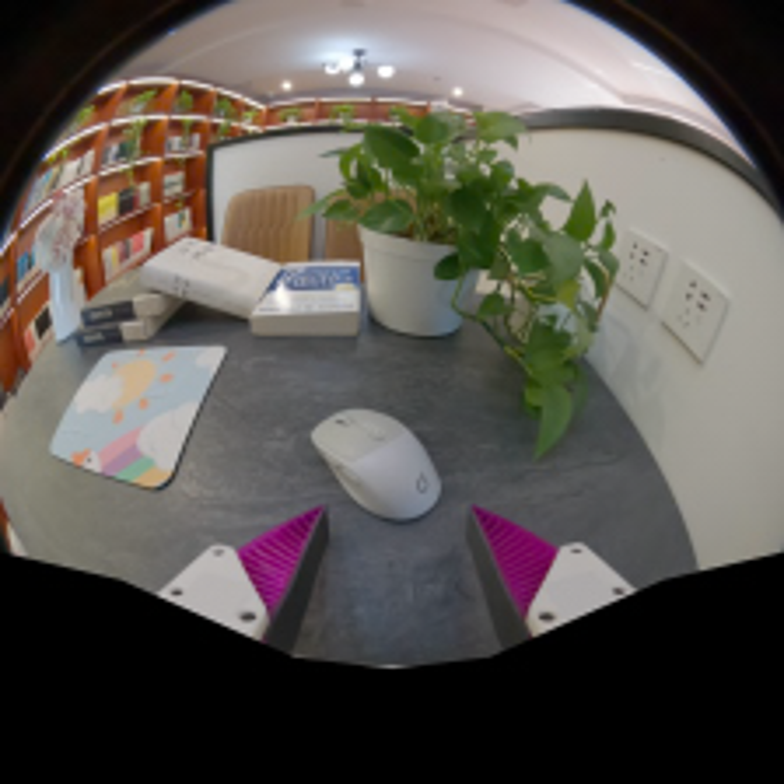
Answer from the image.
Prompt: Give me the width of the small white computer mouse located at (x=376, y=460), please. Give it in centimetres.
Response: The true width of the small white computer mouse located at (x=376, y=460) is 6.1 cm.

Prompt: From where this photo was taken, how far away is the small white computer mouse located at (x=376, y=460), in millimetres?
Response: From the lens, the small white computer mouse located at (x=376, y=460) is about 197 mm away.

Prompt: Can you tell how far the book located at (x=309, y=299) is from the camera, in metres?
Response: The book located at (x=309, y=299) sits 0.380 m from the camera.

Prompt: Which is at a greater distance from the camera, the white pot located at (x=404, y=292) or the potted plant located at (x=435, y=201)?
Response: Of the pair the white pot located at (x=404, y=292) and the potted plant located at (x=435, y=201), the one farther out is the white pot.

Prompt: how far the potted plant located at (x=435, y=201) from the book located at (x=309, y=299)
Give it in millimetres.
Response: The segment joining the potted plant located at (x=435, y=201) and the book located at (x=309, y=299) has a length of 210 mm.

